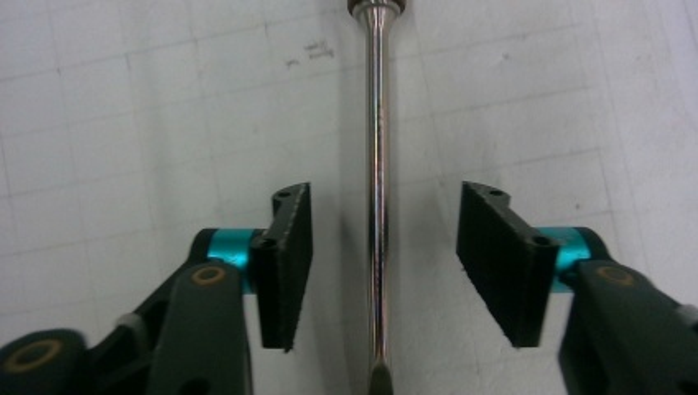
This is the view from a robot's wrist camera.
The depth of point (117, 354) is 6 cm.
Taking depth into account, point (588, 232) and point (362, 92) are 7 cm apart.
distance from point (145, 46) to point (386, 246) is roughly 10 cm
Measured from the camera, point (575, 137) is 11 cm away.
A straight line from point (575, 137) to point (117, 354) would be 13 cm long.
